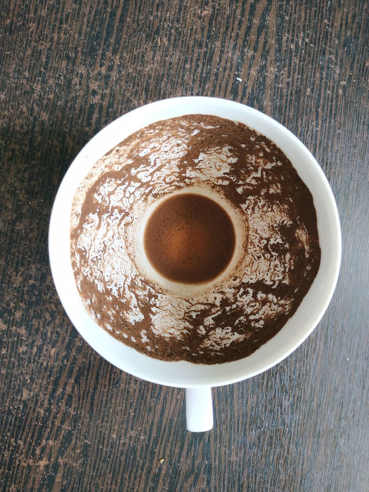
From this vantage point, how far off is the white coffee cup? In centimetres, please.
Answer: 17.1
teleop here, will the white coffee cup fit between the pads at 19 centimeters open?
Answer: yes
I'm curious how wide the cup handle is. In centimetres, please.
Answer: 0.9
For this image, determine the depth of the cup handle. In centimetres, please.
Answer: 16.8
